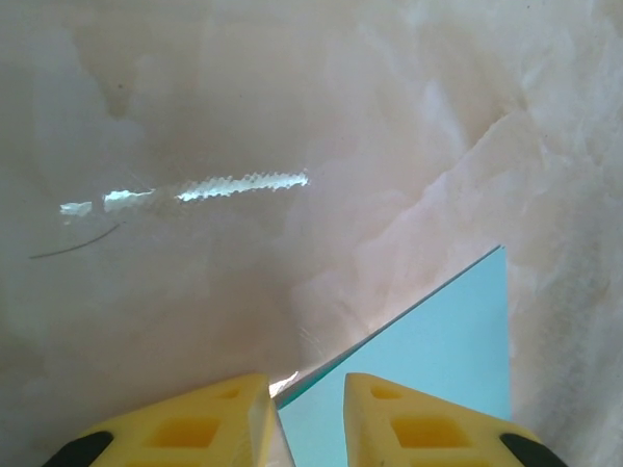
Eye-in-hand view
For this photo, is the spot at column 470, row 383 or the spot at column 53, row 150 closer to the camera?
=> The spot at column 53, row 150.
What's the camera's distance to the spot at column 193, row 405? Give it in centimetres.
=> 7.2 cm.
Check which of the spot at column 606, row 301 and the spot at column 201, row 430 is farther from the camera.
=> The spot at column 606, row 301.
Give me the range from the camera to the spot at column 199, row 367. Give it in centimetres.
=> 8.0 cm.
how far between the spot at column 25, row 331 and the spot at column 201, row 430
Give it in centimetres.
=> 3.3 cm.
